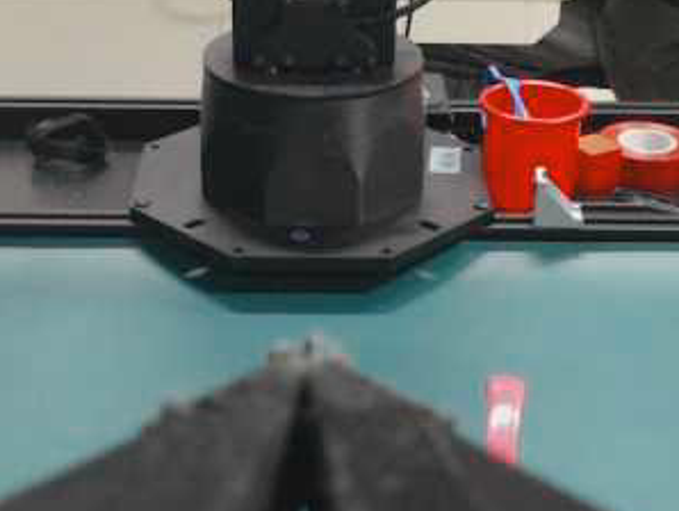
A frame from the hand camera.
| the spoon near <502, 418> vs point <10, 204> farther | Point <10, 204> |
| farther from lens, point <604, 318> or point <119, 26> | Point <119, 26> |
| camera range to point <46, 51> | 1539 mm |
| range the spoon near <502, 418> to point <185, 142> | 333 mm |
